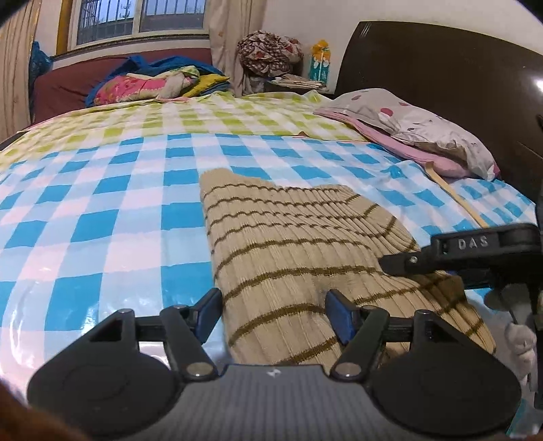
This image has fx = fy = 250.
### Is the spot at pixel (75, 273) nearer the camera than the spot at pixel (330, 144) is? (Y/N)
Y.

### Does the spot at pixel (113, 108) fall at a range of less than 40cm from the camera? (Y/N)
N.

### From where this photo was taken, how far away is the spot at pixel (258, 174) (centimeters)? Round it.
Close to 40cm.

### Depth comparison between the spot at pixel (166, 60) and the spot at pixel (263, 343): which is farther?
The spot at pixel (166, 60), I'd say.

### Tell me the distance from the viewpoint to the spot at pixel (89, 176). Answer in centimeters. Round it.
It's 33cm away.

